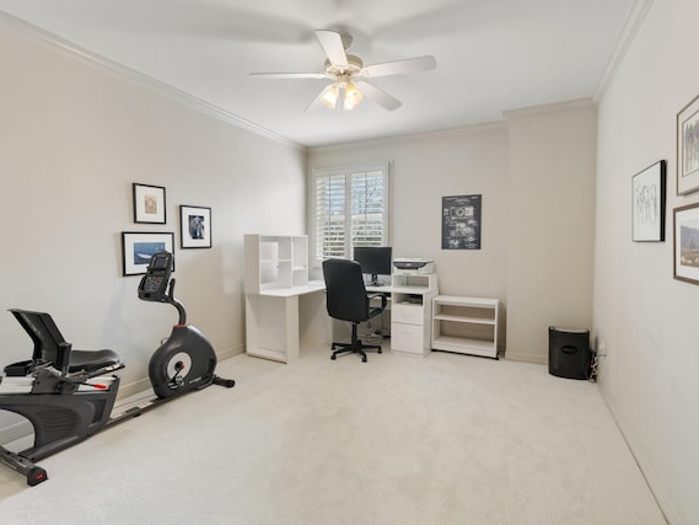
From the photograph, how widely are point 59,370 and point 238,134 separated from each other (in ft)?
9.76

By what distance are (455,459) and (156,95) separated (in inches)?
147

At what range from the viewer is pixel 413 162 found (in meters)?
4.83

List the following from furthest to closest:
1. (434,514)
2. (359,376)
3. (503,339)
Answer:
(503,339)
(359,376)
(434,514)

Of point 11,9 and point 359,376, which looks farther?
point 359,376

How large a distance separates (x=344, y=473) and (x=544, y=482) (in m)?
1.09

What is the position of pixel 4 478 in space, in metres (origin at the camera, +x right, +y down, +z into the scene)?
(-1.92, 1.20, 2.04)

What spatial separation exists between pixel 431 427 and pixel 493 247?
255cm

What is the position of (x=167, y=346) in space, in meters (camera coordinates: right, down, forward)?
(-1.50, 0.69, 3.01)

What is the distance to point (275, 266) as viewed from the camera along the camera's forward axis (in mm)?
4728

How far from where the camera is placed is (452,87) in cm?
333

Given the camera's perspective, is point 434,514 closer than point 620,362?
Yes

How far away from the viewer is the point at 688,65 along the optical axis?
1.59m

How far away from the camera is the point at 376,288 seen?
453 cm

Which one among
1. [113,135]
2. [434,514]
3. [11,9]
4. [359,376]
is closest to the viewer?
[434,514]

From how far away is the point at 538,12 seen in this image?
225 centimetres

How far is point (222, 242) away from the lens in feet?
13.4

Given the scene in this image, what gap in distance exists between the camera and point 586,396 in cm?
310

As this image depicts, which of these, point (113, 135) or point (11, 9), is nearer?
point (11, 9)

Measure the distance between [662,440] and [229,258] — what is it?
3867mm

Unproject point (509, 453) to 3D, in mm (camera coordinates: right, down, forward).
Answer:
(986, 1177, 2260)

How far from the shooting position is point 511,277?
4088mm

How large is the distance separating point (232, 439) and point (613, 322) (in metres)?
2.92
